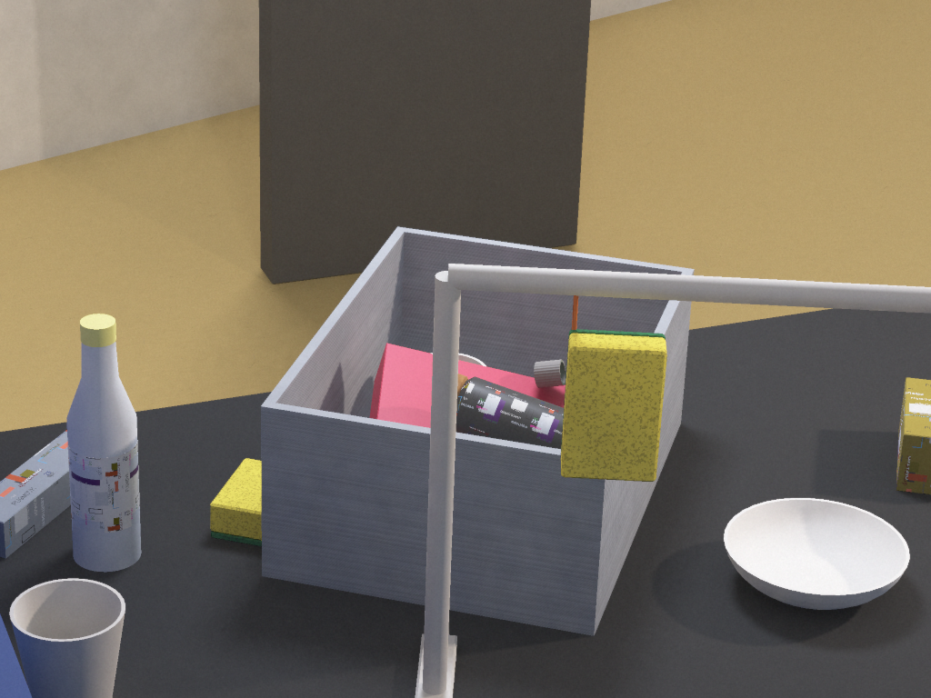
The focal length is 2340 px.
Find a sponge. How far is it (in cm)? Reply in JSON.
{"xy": [613, 404], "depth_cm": 173.8}
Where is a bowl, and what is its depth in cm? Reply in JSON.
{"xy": [815, 553], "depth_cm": 211.9}
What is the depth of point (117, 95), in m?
4.893
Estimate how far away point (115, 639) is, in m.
1.840
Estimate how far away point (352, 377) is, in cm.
221.4
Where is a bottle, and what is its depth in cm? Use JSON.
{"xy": [103, 456], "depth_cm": 200.6}
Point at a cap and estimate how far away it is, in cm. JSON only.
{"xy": [549, 373], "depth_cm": 215.1}
